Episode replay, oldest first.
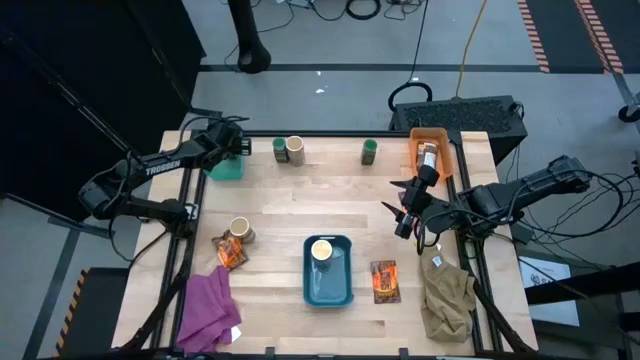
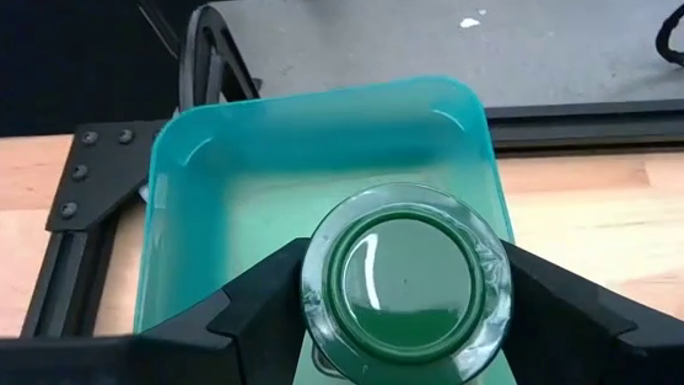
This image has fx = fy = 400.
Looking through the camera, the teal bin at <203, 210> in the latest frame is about 18.1 cm away.
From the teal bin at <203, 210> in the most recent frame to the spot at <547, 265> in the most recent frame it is 14.4 cm.
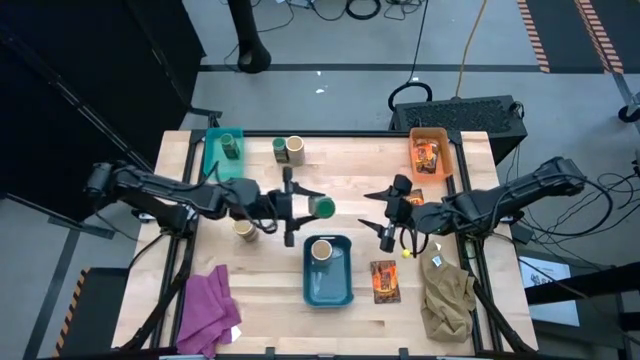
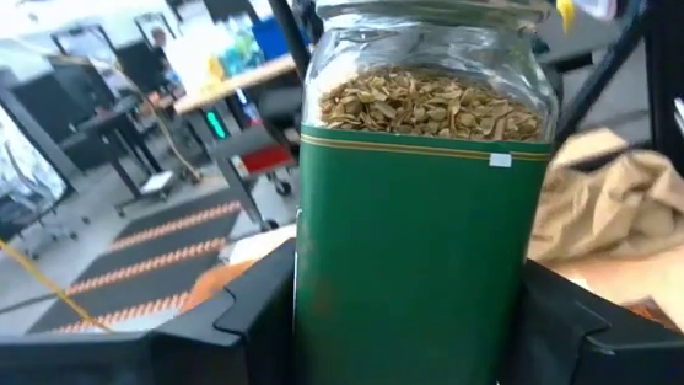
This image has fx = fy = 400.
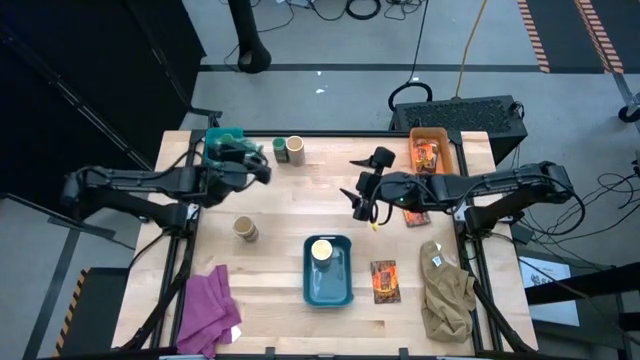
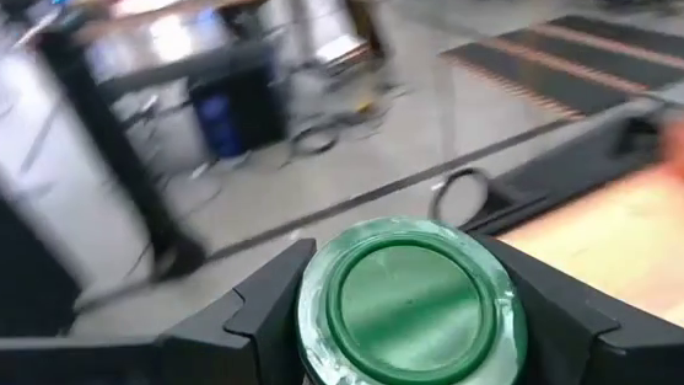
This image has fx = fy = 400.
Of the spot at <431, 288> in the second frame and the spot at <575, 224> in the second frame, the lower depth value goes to the spot at <431, 288> in the second frame.
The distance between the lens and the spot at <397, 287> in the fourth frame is 6.8 cm.
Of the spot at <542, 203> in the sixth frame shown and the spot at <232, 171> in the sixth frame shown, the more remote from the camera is the spot at <232, 171> in the sixth frame shown.
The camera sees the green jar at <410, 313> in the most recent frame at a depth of 7.5 cm.
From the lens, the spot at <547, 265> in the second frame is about 8.3 cm away.
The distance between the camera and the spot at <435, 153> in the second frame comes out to 17.2 cm.
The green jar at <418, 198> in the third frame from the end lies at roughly 6.3 cm from the camera.
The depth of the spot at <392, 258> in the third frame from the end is 6.6 cm.
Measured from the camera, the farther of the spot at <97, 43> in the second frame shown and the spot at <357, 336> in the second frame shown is the spot at <97, 43> in the second frame shown.
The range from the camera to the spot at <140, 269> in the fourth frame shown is 299.2 cm.
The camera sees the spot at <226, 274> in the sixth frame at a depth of 163.3 cm.
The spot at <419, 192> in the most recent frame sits 189.6 cm from the camera.
